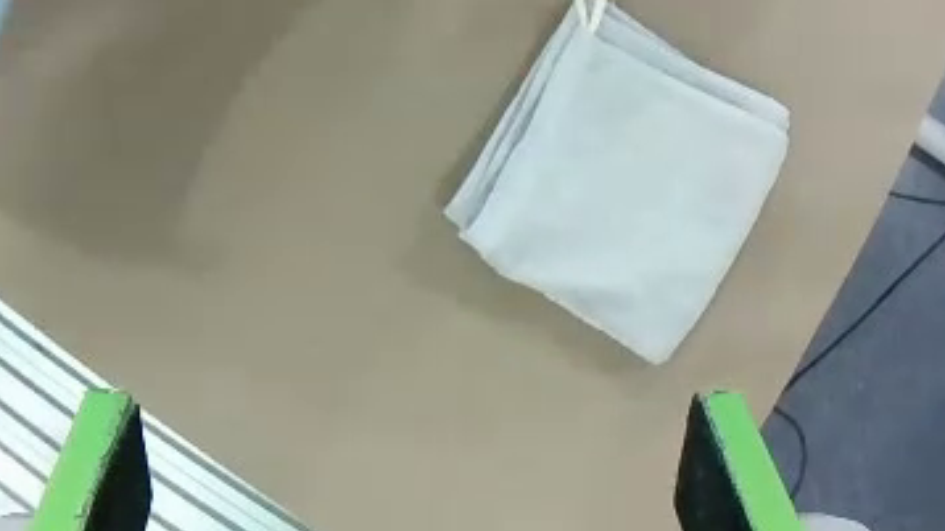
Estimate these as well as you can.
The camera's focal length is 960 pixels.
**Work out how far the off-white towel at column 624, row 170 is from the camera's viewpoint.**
That's 58.7 centimeters.

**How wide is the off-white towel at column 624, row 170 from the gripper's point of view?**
Close to 17.4 centimeters.

